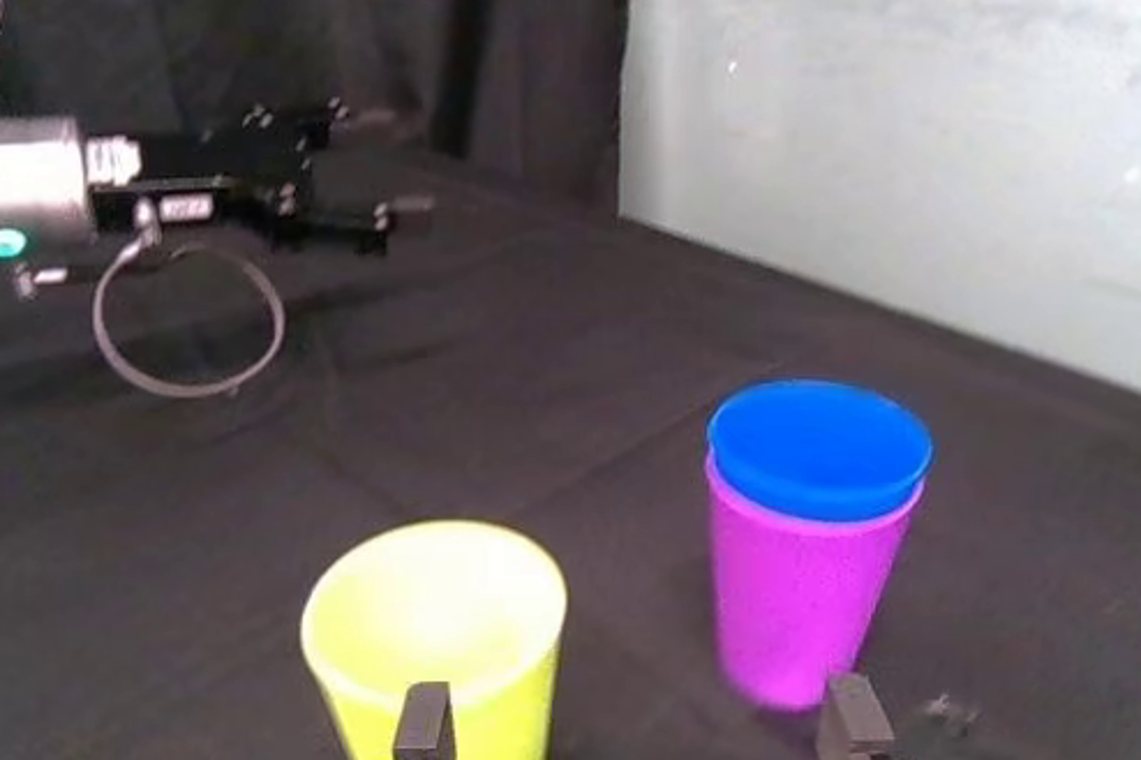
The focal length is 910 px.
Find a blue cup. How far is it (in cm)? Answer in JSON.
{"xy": [823, 446], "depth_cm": 30.4}
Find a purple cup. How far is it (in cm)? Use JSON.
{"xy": [802, 594], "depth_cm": 26.4}
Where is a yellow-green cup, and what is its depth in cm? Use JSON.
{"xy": [437, 664], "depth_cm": 25.6}
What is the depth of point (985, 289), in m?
0.794
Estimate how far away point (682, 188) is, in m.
1.033
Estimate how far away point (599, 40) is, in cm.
91.9
